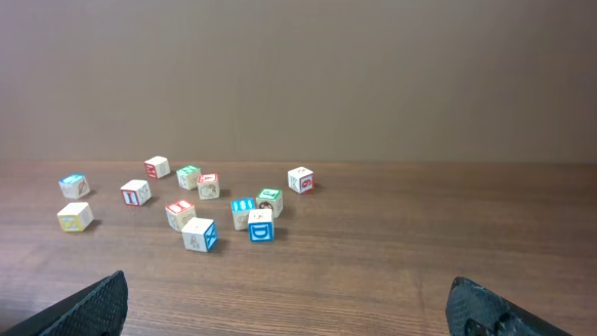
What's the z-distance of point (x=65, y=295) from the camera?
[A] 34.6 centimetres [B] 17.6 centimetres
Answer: [A]
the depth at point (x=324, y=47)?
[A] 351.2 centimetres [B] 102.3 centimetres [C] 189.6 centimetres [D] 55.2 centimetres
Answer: [D]
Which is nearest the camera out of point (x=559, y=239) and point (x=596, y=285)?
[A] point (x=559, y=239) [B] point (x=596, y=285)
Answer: [B]
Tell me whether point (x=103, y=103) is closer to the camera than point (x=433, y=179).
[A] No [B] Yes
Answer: [A]
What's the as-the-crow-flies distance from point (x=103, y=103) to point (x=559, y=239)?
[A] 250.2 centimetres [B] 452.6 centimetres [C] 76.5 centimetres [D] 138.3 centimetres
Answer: [C]
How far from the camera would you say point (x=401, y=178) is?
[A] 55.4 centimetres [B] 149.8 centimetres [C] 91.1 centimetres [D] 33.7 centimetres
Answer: [A]
